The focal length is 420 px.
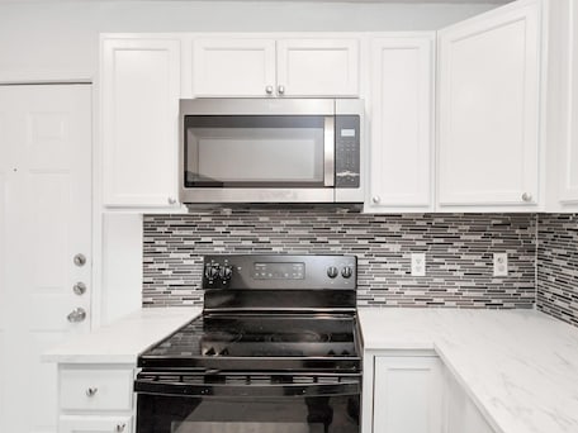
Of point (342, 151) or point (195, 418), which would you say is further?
point (342, 151)

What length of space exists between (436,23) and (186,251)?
1700 millimetres

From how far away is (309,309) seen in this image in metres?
2.02

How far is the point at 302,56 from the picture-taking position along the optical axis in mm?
1773

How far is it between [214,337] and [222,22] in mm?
1534

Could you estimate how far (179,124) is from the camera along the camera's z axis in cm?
177

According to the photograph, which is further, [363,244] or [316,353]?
[363,244]

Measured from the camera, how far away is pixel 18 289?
2.33m

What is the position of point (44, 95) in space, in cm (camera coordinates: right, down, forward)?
(-127, -63, 228)

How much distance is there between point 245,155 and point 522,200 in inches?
42.9

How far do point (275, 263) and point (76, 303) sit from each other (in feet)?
3.61

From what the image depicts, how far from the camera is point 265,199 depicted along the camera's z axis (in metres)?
1.73

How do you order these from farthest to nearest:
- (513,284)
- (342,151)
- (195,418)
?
(513,284), (342,151), (195,418)

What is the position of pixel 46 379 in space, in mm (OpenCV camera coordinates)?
(-1261, 848, 2301)

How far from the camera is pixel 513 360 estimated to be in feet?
4.25

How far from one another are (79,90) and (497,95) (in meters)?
2.02

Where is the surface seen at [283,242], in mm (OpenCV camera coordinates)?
(-25, 128, 2111)

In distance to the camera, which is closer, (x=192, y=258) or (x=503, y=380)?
(x=503, y=380)

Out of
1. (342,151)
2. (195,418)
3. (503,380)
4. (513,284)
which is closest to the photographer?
(503,380)

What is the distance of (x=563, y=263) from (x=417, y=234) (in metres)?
0.63

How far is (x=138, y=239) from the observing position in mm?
2205

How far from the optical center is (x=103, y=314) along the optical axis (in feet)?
7.34

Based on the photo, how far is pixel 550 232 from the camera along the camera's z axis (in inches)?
74.1
